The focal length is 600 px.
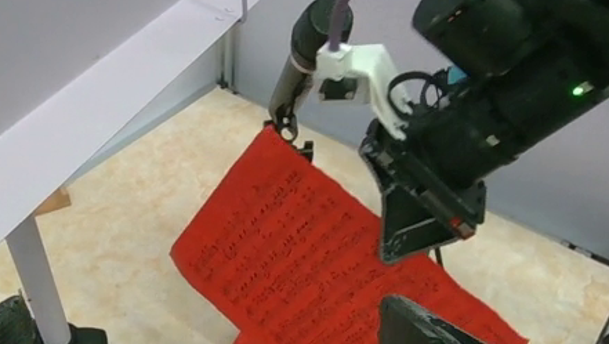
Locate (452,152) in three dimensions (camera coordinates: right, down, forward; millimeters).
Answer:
(97, -12, 429)

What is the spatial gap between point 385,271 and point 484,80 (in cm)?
19.6

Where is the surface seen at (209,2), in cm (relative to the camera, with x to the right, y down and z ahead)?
(-5.8, -10.0, 35.9)

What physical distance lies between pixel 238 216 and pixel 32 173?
1.086 feet

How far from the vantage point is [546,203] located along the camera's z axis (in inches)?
36.99

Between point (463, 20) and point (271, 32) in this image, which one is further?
point (271, 32)

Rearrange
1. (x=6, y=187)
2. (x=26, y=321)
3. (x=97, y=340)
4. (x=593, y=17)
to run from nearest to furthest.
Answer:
1. (x=26, y=321)
2. (x=6, y=187)
3. (x=593, y=17)
4. (x=97, y=340)

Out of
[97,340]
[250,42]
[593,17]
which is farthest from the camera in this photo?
[250,42]

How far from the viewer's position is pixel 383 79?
0.439m

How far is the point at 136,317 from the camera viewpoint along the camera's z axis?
703 millimetres

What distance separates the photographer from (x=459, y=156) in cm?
42.8

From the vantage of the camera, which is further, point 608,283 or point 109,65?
point 608,283

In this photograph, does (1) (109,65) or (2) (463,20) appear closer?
(1) (109,65)

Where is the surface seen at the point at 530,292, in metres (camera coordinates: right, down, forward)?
(0.285, 0.156, 0.805)

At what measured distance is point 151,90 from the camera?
10.97 inches

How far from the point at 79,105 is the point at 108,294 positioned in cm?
52.9

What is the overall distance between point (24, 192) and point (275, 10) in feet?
2.870

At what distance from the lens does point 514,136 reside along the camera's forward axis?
0.415 m

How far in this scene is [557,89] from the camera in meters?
0.390

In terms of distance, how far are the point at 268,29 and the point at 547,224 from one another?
1.790ft

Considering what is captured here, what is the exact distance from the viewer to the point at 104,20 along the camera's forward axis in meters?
0.273

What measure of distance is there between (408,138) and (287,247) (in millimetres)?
161

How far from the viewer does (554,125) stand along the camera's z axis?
407mm
